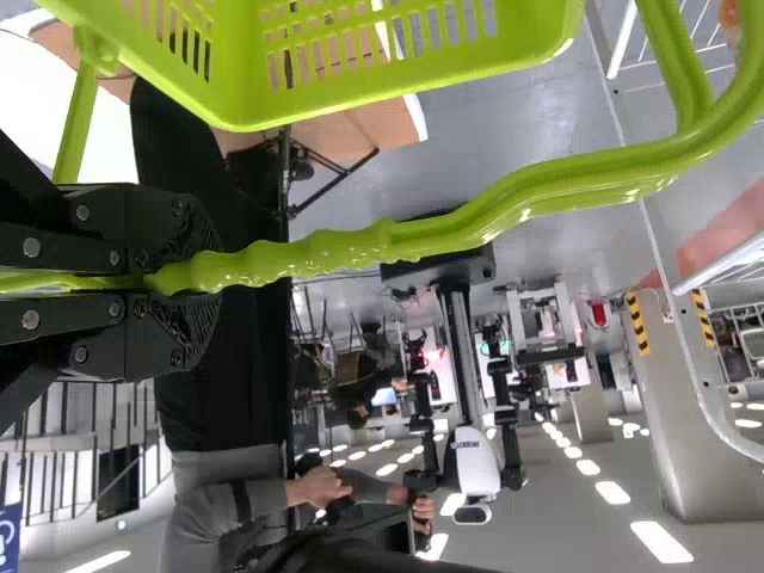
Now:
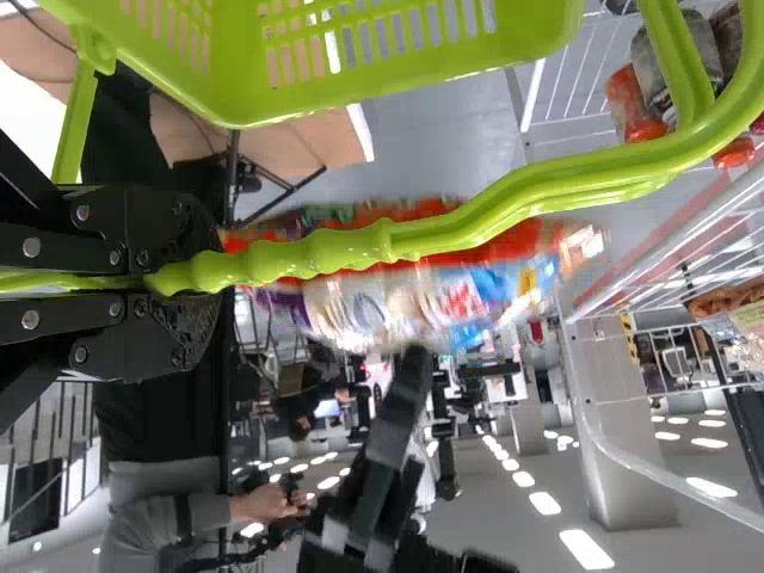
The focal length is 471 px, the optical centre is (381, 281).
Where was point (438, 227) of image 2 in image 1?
moved
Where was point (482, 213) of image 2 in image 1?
moved
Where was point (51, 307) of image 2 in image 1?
on the gripper
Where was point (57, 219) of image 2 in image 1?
on the gripper
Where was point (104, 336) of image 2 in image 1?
on the gripper
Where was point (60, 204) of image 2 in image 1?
on the gripper
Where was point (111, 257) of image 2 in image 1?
on the gripper
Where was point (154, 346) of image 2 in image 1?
on the gripper
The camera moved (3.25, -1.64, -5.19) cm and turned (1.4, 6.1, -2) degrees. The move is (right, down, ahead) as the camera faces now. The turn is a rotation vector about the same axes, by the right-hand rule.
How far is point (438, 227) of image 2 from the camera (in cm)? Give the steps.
In image 1: it moved, so can't triangulate
Depth ≈ 14.9 cm
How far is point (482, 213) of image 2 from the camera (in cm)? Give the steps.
In image 1: it moved, so can't triangulate
Depth ≈ 14.8 cm
